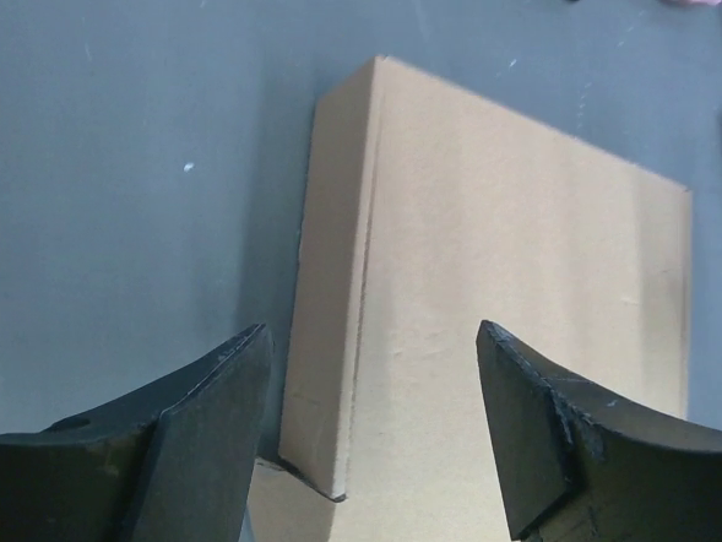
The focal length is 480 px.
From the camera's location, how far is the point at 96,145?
0.200m

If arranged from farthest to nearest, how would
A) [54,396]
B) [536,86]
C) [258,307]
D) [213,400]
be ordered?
[536,86]
[258,307]
[54,396]
[213,400]

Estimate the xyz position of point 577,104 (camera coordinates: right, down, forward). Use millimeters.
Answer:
(168, -129, 366)

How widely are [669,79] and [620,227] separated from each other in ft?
0.842

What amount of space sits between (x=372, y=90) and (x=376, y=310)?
9.1cm

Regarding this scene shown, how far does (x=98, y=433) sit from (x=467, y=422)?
17.8 cm

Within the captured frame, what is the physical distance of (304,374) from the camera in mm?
216

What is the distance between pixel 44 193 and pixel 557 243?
238 mm

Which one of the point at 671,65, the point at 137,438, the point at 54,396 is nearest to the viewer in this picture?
the point at 137,438

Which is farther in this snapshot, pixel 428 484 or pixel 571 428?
pixel 428 484

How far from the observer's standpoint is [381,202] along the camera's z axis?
0.649ft

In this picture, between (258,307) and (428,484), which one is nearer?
(428,484)

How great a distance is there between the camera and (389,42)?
278 millimetres

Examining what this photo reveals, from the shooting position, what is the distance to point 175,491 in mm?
80

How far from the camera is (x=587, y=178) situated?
0.268 m

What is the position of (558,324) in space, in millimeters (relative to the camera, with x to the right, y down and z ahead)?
(104, 28, 249)

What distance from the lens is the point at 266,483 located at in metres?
0.214

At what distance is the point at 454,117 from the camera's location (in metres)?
0.219

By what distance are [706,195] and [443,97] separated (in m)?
0.394

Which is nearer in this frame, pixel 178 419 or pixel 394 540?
pixel 178 419

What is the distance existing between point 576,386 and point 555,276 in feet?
0.559

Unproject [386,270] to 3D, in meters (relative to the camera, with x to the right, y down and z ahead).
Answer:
(0.011, 0.000, 0.198)

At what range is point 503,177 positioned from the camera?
0.765 ft
